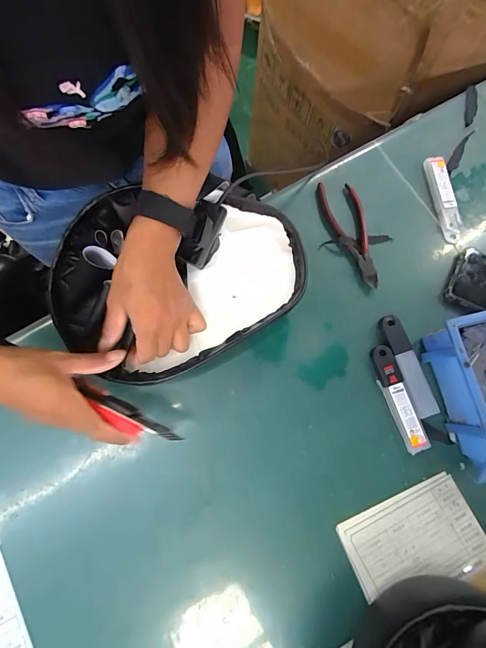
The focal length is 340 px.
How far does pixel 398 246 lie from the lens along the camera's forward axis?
1.564 ft

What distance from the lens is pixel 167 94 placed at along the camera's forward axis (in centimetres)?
20.2

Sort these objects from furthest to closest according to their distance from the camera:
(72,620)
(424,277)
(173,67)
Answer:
(424,277), (72,620), (173,67)

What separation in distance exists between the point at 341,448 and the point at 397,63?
26.92 inches

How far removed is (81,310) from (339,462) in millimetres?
346

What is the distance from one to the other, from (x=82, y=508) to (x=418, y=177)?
61.7 cm

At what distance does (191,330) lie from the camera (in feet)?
1.20

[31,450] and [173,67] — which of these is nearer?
[173,67]

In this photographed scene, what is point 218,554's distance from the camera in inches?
14.88

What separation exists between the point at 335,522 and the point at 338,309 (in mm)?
257

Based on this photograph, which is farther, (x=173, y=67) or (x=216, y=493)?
(x=216, y=493)

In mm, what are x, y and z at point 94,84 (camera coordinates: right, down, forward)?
(-85, -138, 197)

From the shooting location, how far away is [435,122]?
519 mm

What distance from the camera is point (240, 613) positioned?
37.4 cm

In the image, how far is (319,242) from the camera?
47.3cm

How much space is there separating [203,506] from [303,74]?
89.5 cm

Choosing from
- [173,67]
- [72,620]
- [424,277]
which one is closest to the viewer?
[173,67]

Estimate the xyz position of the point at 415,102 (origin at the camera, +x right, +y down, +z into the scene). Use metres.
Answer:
(0.329, -0.424, 0.654)

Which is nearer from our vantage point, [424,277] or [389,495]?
[389,495]

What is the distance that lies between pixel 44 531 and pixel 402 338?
0.48 metres

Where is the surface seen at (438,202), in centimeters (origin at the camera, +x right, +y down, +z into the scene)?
(27.4, -17.1, 48.0)

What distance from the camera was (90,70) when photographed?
0.617ft

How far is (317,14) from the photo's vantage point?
2.158ft
